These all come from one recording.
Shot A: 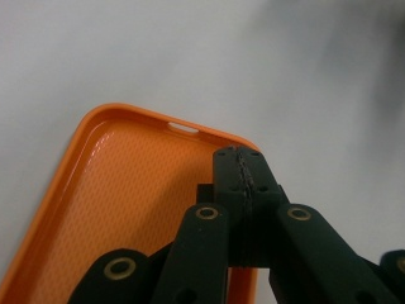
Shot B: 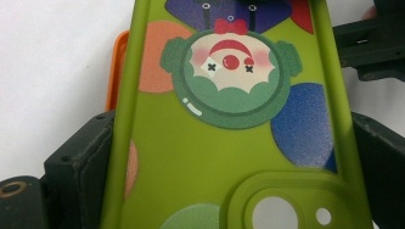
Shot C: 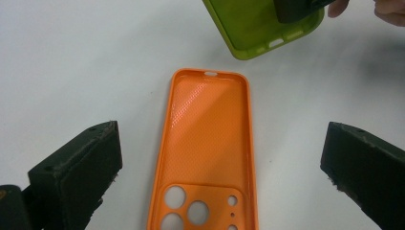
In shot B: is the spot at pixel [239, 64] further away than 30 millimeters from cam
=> Yes.
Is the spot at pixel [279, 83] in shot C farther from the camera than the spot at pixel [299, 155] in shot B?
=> Yes.
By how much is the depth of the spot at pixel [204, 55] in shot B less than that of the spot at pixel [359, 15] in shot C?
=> 186 millimeters.
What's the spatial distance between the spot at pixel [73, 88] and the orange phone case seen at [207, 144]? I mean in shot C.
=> 139 millimeters.
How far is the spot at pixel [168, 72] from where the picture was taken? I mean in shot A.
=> 136 millimeters.
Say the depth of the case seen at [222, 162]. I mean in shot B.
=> 76 millimeters.
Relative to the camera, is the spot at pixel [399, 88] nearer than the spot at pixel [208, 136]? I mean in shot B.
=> No.
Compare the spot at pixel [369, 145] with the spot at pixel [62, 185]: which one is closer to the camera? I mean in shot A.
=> The spot at pixel [62, 185].
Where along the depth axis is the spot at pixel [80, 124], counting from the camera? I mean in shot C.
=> 182 millimeters.
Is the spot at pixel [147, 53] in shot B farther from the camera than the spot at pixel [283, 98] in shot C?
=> No.
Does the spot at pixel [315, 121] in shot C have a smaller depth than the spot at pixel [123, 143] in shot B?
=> No.
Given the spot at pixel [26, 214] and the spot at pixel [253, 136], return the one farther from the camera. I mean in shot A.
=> The spot at pixel [253, 136].
